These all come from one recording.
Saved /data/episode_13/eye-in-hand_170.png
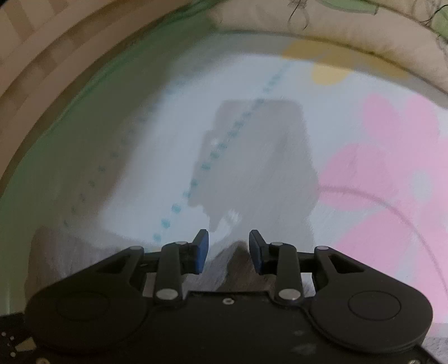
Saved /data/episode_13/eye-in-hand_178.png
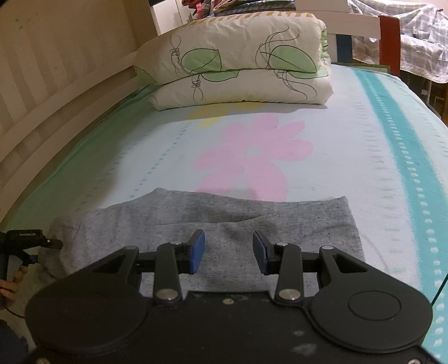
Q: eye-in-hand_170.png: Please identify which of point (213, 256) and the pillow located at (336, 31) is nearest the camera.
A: point (213, 256)
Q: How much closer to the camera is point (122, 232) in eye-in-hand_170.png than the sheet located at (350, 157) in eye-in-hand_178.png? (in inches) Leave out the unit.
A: 6.1
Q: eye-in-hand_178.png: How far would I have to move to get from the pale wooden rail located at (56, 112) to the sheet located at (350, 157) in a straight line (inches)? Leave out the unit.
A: 41.9
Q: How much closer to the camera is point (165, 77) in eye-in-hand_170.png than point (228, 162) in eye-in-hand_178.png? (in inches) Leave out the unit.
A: 2.9
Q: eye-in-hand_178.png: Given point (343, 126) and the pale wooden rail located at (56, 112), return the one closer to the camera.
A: point (343, 126)
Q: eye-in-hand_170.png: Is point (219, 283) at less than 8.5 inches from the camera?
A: Yes
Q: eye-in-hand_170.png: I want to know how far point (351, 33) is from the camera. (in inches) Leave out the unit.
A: 9.9
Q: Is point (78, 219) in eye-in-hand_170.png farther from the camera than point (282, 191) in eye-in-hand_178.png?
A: No
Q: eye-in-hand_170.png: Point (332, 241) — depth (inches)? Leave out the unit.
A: 6.4
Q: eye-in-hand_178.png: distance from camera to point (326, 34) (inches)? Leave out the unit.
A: 27.4
